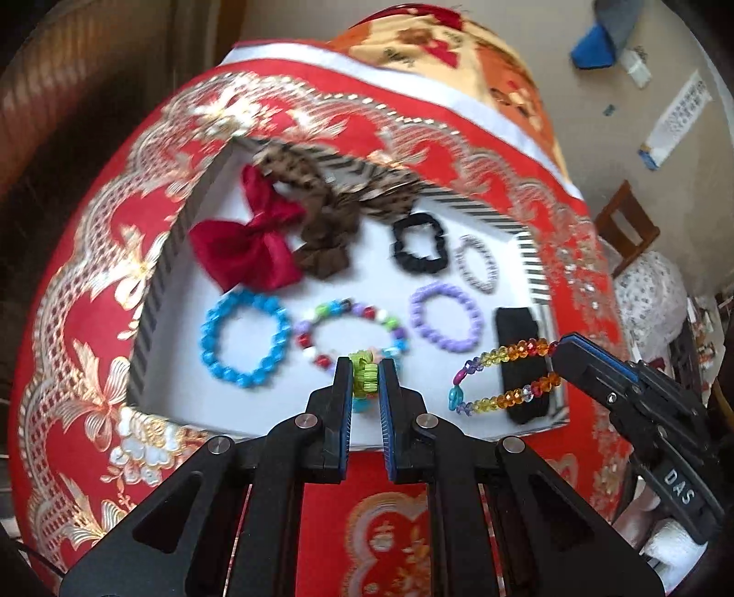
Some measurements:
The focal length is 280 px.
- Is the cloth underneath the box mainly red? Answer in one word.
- Yes
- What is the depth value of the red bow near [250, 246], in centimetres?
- 17.8 cm
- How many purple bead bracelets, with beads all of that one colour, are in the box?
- There is one all-purple bead bracelet in the box.
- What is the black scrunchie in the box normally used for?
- It is normally used for tying back hair.
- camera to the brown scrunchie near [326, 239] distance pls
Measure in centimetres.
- 19.9 cm
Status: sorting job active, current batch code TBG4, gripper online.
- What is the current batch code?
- The current batch code is TBG4.
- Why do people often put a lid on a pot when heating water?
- A lid keeps the heat in, so the water boils faster.
